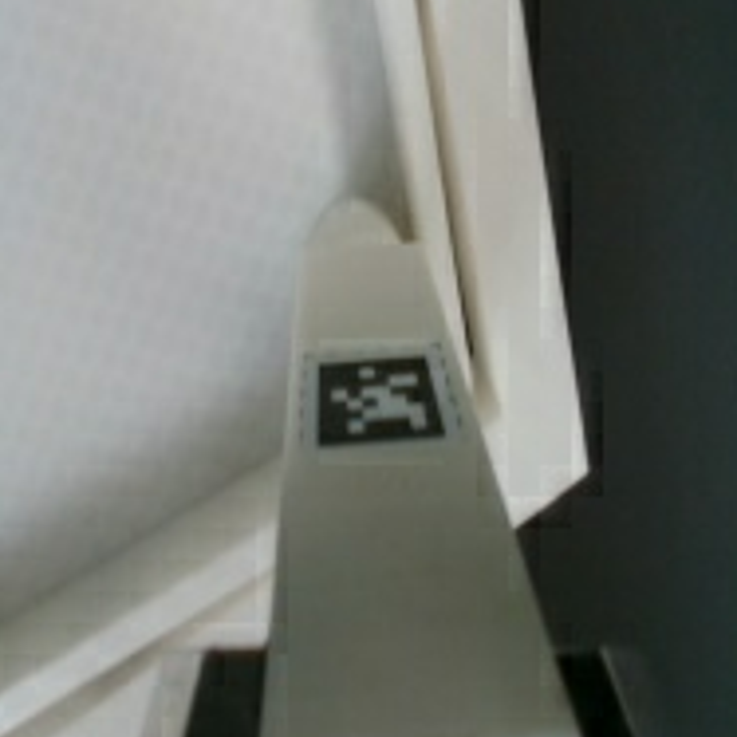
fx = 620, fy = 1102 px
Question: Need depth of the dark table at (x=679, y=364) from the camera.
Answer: 20.3 cm

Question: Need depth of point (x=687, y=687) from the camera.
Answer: 22.7 cm

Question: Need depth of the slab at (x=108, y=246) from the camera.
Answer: 17.2 cm

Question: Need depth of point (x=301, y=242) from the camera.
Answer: 17.8 cm

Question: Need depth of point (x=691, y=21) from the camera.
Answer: 18.3 cm

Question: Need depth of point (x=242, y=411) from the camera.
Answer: 18.5 cm

